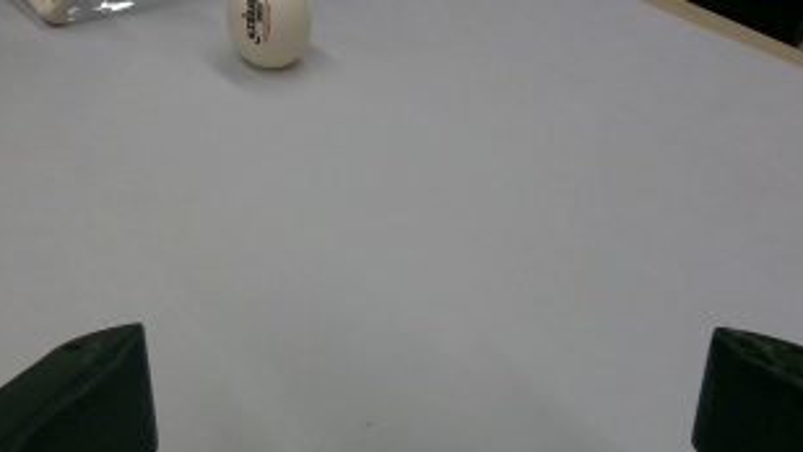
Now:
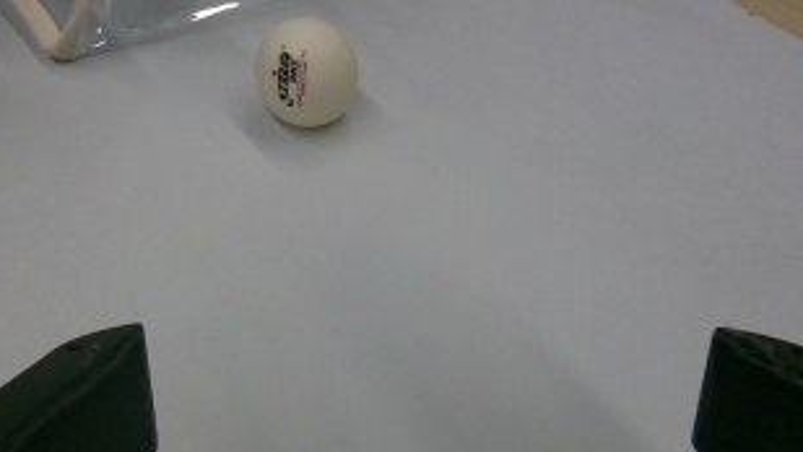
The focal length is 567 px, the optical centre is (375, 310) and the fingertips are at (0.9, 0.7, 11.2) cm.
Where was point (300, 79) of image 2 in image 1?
[265, 19]
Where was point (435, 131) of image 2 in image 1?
[378, 71]
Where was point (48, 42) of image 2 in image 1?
[42, 9]
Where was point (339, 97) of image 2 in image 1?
[297, 39]
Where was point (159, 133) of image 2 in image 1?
[145, 73]
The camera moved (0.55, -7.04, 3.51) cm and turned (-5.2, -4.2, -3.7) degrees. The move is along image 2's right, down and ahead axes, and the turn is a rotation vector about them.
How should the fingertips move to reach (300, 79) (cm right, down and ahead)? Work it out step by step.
Same point in image 1: (265, 19)
Lens distortion: small
Without the rotation = (265, 19) rotated by (5.2, 4.2, 3.7) degrees = (324, -51)
Disparity in y = -51 - 79 = -130 px
Pixels from centre = -51 - 310 = -361 px
Depth = (focal length × move down - pixels from centre × move ahead) / disparity = (567 × (-7.04) - (-361) × 3.51) / (-130) = (-3991.68 - (-1267.11)) / (-130) = -2724.57 / (-130) = 21.0 cm
Right of the camera = (x - centre x) × depth / focal length = (300 - 375) × 21.0 / 567 = -2.8 cm
Down from the camera = (y - centre y) × depth / focal length = (79 - 310) × 21.0 / 567 = -8.6 cm
From the fingertips = (right, down, depth) - fingertips = (-2.8, -8.6, 21.0) - (0.9, 0.7, 11.2) = (-3.7, -9.3, 9.8) cm
Between the fingers? no
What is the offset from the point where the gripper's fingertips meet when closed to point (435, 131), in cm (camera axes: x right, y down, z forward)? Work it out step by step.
Same point in image 1: (378, 71)
Lens distortion: small
Without the rotation = (378, 71) rotated by (5.2, 4.2, 3.7) degrees = (439, 9)
Disparity in y = 9 - 131 = -122 px
Pixels from centre = 9 - 310 = -301 px
Depth = (focal length × move down - pixels from centre × move ahead) / disparity = (567 × (-7.04) - (-301) × 3.51) / (-122) = (-3991.68 - (-1056.51)) / (-122) = -2935.17 / (-122) = 24.1 cm
Right of the camera = (x - centre x) × depth / focal length = (435 - 375) × 24.1 / 567 = 2.6 cm
Down from the camera = (y - centre y) × depth / focal length = (131 - 310) × 24.1 / 567 = -7.6 cm
From the fingertips = (right, down, depth) - fingertips = (2.6, -7.6, 24.1) - (0.9, 0.7, 11.2) = (1.7, -8.3, 12.9) cm
Between the fingers? no
